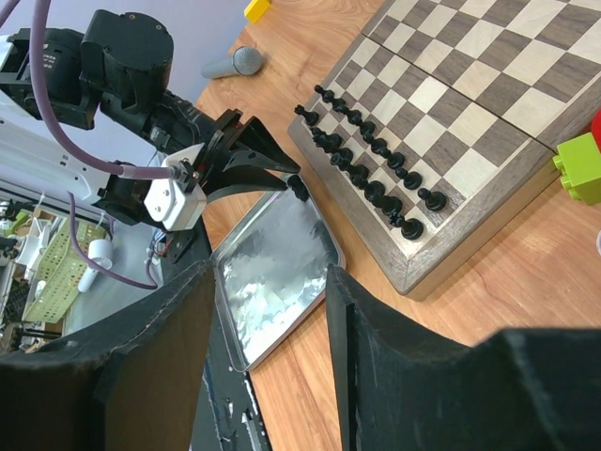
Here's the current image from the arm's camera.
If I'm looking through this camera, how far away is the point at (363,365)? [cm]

7.9 centimeters

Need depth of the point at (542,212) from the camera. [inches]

11.1 inches

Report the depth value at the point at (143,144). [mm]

938 millimeters

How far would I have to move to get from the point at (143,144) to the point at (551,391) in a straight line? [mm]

1009 millimeters

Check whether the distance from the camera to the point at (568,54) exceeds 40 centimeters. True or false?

false

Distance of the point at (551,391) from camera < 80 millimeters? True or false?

true

